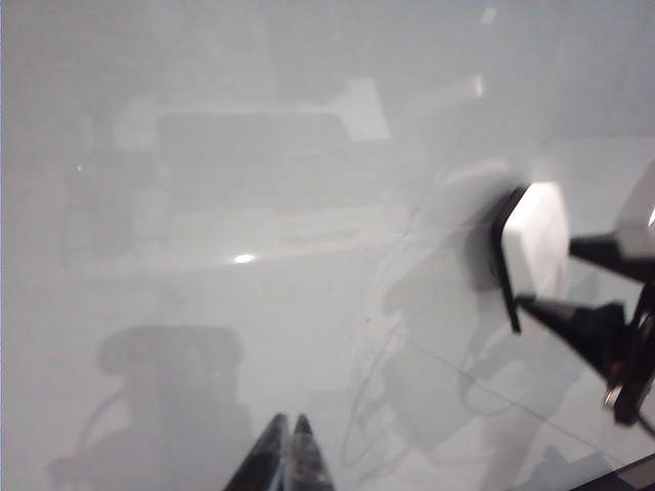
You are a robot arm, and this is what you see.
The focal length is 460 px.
The surface at (288, 340) is at a depth of 28.9 cm.
The estimated depth of the whiteboard eraser located at (537, 229) from the camera is 32.6 cm.
The camera's distance to the surface at (19, 414) comes out to 23.8 cm.
By my estimate, the surface at (85, 389) is 24.9 cm from the camera.
Between the surface at (611, 331) and the surface at (395, 352), the one more in the foreground is the surface at (611, 331).
The distance between the lens and the surface at (512, 374) is 39.7 cm.
The surface at (5, 418) sits 23.6 cm from the camera.
